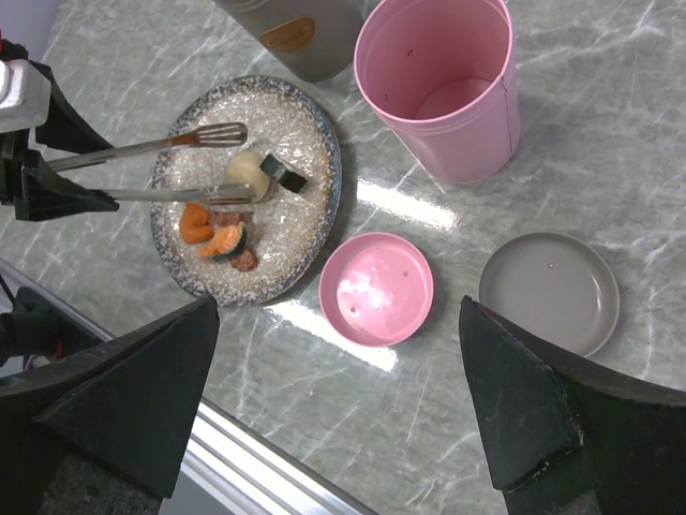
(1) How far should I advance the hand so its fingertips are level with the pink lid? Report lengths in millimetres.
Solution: 173 mm
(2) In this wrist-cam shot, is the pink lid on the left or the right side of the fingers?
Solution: right
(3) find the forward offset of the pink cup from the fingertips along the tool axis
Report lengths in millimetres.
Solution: 291 mm
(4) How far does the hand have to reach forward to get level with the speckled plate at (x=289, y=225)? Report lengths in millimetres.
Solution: 248 mm
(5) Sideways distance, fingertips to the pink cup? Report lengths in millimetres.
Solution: 77 mm right
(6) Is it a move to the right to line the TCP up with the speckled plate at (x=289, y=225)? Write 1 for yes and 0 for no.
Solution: 0
